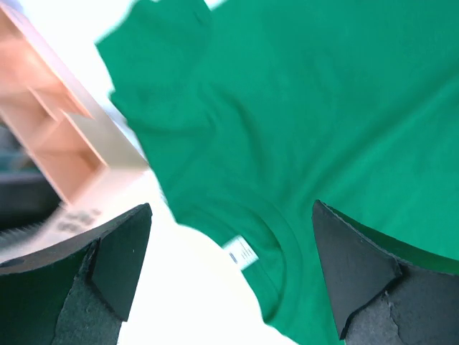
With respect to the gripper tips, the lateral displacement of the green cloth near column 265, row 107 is 1.6 in right.
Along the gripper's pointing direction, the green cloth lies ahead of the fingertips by 7.3 in.
